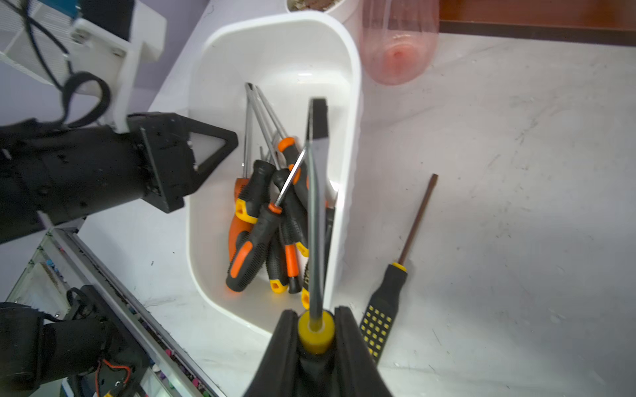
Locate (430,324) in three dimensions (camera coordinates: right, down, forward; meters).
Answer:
(0.103, 0.107, 0.198)

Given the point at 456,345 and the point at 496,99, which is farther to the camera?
the point at 496,99

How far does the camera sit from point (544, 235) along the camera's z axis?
0.19 meters

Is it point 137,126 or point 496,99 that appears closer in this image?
point 137,126

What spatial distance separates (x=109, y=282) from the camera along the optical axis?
0.36m

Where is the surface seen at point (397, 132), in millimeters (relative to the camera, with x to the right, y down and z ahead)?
(98, -70, 264)

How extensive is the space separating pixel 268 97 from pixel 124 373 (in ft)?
1.22

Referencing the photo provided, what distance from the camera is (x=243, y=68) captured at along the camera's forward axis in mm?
231

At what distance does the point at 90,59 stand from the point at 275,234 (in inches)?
7.15

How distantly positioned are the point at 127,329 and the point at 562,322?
1.618 feet

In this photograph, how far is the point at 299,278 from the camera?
0.741ft

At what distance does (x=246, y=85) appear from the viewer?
248 millimetres

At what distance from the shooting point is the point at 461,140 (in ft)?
0.77

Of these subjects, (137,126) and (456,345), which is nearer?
(137,126)

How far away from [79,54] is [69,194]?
8.4 cm

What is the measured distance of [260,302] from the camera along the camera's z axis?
22.2cm

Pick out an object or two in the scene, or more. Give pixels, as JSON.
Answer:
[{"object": "screwdriver", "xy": [316, 206]}]

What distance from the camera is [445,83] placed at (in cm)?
26.1
